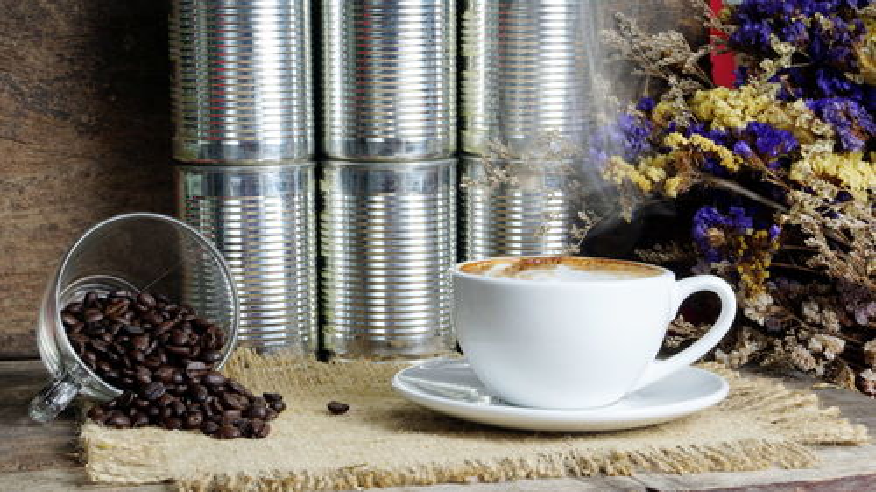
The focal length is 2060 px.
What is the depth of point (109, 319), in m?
0.985
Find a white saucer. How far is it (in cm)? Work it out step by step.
Location: (494, 412)
Edge pixels: (393, 387), (722, 398)
Size in the image = √((722 - 393)² + (398 - 387)²) = 329 px
True size ≈ 14.8 cm
Depth = focal length × true size / size in the image = 2060 × 14.8 / 329 = 92.7 cm
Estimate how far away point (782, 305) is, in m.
1.089
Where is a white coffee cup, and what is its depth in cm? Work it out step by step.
Location: (573, 324)
Edge pixels: (458, 328), (731, 321)
Size in the image = √((731 - 458)² + (328 - 321)²) = 273 px
True size ≈ 12.0 cm
Depth = focal length × true size / size in the image = 2060 × 12.0 / 273 = 90.5 cm
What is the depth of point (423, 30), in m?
1.088
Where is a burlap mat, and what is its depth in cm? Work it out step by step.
Location: (449, 445)
Edge pixels: (81, 445), (864, 429)
Size in the image = √((864 - 81)² + (445 - 429)²) = 783 px
True size ≈ 34.1 cm
Depth = focal length × true size / size in the image = 2060 × 34.1 / 783 = 89.7 cm
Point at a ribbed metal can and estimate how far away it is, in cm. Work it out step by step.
Location: (388, 258)
Edge pixels: (384, 358), (389, 163)
Size in the image = √((389 - 384)² + (358 - 163)²) = 195 px
True size ≈ 10.4 cm
Depth = focal length × true size / size in the image = 2060 × 10.4 / 195 = 109.9 cm
